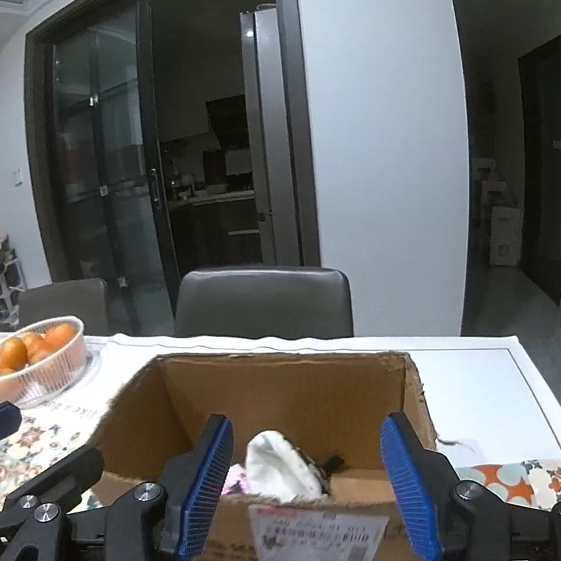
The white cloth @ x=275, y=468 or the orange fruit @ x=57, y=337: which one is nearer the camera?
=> the white cloth
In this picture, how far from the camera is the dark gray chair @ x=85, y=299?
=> about 77.2 cm
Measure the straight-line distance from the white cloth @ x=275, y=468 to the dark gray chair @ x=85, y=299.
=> about 72.7 cm
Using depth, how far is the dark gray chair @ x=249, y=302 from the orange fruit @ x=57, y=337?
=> about 39.3 cm
